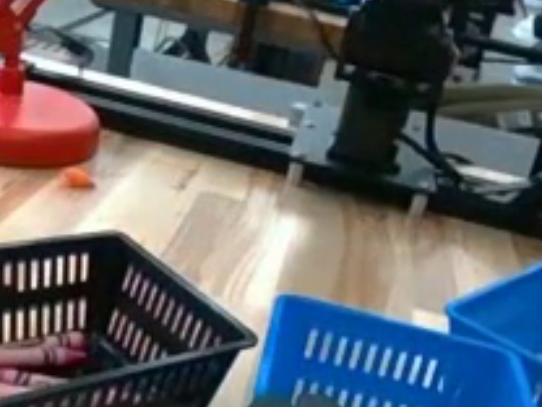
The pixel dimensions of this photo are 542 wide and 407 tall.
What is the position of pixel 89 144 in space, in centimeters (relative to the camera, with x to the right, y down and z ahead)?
(-14.5, -4.5, 67.2)

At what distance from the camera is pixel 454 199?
741 mm

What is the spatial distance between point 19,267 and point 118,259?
0.049m

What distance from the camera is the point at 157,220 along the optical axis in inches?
23.32

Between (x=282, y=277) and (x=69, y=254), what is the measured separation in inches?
7.28

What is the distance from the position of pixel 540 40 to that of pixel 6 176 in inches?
63.58

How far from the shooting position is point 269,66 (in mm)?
1870

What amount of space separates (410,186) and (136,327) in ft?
1.260

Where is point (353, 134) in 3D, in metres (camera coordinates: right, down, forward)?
(0.068, -0.057, 0.733)

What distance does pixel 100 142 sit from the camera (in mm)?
723

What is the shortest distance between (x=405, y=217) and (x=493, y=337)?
31.4 cm

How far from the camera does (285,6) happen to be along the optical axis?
1.864 metres

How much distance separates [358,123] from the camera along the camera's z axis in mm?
730

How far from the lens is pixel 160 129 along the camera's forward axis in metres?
0.757

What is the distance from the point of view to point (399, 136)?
73.7 centimetres

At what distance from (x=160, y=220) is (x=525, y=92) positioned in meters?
1.668

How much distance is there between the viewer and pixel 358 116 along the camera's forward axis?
2.392ft

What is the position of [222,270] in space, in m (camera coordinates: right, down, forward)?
(-0.032, 0.044, 0.543)
